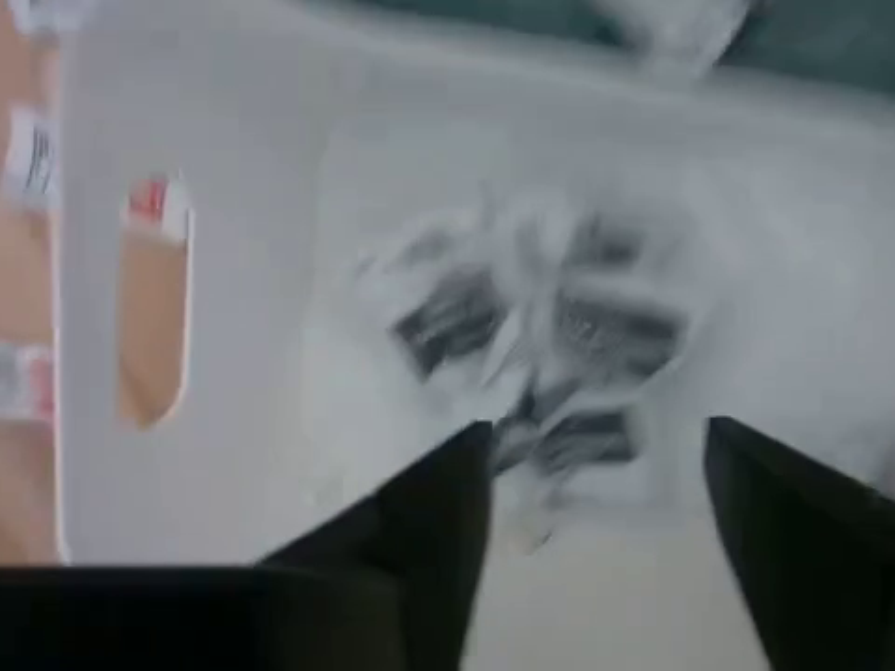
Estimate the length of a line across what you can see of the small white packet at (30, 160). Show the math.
True size ≈ 3.2 cm
Edge pixels: (30, 109), (30, 207)
Size in the image = 207 - 109 = 98 px
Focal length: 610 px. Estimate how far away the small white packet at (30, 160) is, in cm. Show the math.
Distance from the camera = focal length * true size / size in the image = 610 * 3.2 / 98 = 19.9 cm
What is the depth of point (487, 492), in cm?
9.4
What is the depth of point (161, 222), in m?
0.193
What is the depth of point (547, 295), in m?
0.164
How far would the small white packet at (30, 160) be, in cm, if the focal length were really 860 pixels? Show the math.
Distance from the camera = focal length * true size / size in the image = 860 * 3.2 / 98 = 28.1 cm
